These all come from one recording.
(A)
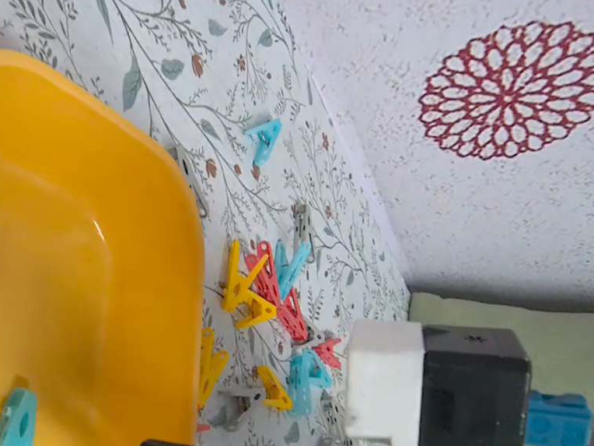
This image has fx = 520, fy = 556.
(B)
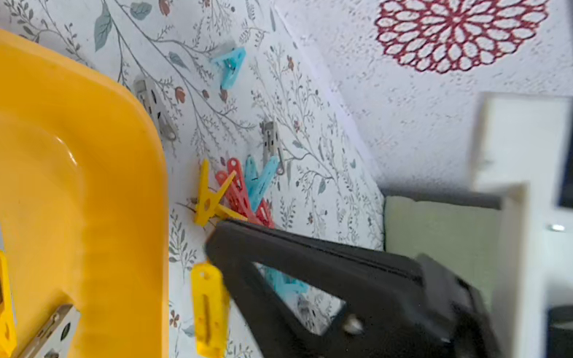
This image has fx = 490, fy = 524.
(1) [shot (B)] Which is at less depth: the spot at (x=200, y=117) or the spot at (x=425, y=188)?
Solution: the spot at (x=200, y=117)
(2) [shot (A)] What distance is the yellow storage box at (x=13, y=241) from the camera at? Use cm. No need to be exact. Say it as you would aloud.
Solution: twenty-three centimetres
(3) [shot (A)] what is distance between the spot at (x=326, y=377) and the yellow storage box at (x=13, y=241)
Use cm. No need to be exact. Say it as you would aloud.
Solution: forty centimetres
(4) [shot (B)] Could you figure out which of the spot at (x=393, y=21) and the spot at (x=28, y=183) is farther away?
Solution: the spot at (x=393, y=21)
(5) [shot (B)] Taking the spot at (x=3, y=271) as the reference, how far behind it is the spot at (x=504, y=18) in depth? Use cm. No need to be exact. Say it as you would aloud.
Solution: forty-seven centimetres
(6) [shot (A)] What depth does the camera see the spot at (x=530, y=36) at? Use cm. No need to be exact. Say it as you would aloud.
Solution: sixty-five centimetres
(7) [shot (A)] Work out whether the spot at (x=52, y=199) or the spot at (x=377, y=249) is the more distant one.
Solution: the spot at (x=377, y=249)
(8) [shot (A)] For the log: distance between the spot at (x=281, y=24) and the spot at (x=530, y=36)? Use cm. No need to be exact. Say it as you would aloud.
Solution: twenty-five centimetres
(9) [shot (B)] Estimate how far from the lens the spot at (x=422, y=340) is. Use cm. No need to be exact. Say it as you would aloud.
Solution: eighteen centimetres
